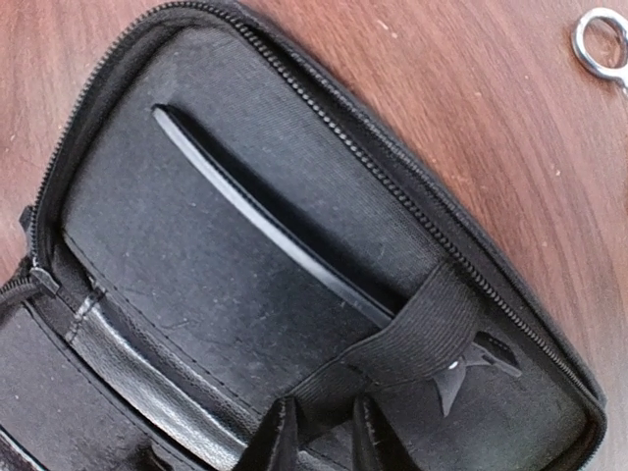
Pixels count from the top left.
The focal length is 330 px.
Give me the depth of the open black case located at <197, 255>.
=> 9.0 cm
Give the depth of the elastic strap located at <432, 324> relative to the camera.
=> 7.7 cm
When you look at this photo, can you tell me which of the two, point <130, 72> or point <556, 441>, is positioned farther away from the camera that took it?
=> point <556, 441>
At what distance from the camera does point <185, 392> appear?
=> 9.5 cm
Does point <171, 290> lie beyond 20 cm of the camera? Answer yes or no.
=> no
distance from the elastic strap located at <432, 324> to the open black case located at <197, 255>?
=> 6.6 cm
